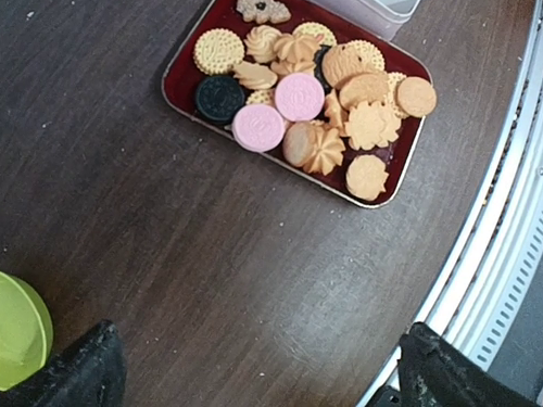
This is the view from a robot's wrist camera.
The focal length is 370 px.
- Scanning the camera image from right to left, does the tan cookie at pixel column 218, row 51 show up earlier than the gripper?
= no
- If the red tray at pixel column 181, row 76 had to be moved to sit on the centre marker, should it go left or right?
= right
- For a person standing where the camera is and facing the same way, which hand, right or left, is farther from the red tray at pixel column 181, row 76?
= right
